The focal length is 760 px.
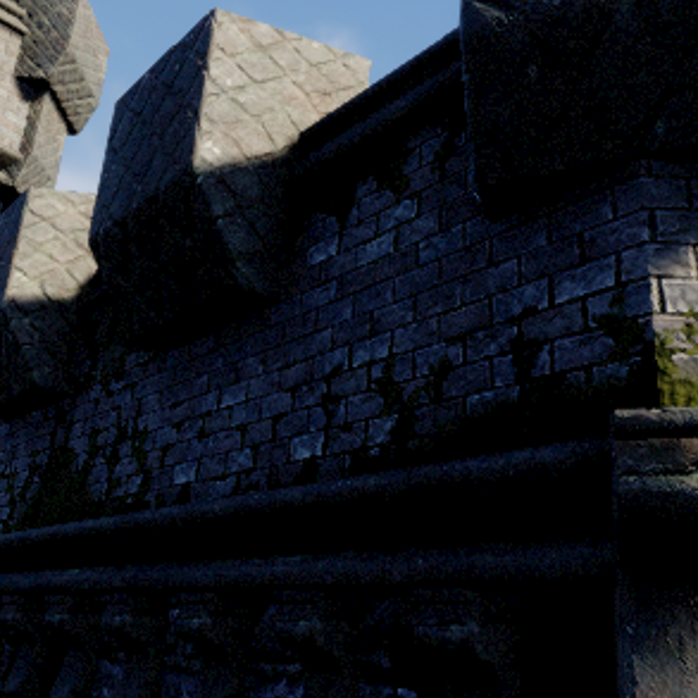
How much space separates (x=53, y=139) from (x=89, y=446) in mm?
7664

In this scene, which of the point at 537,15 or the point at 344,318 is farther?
the point at 344,318

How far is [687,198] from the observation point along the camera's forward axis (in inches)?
122

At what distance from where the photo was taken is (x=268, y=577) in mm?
4119

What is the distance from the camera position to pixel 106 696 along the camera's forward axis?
574 centimetres

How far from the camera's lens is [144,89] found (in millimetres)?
5493

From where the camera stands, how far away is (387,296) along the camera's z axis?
4028 mm

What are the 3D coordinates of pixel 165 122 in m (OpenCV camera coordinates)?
(-1.20, -1.46, 5.00)

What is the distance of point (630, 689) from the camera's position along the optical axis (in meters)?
2.47

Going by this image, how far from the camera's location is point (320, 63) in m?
5.60

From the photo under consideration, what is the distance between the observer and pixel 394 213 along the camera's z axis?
4.20m

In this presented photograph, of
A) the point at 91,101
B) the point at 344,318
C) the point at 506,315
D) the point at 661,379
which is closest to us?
the point at 661,379

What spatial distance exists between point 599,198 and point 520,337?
65 cm

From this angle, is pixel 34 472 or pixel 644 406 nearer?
pixel 644 406

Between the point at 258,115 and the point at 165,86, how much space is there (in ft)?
2.36

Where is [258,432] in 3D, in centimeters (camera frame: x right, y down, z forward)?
(-54, 51, 449)

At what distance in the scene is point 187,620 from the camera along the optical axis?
4645 mm

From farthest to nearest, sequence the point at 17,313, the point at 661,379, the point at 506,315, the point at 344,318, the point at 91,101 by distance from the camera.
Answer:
the point at 91,101 → the point at 17,313 → the point at 344,318 → the point at 506,315 → the point at 661,379

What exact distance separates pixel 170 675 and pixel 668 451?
409cm

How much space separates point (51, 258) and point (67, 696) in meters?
3.80

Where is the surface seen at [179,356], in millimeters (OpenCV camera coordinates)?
(-1232, 65, 5474)

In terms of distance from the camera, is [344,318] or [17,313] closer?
[344,318]

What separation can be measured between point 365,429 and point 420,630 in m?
1.00
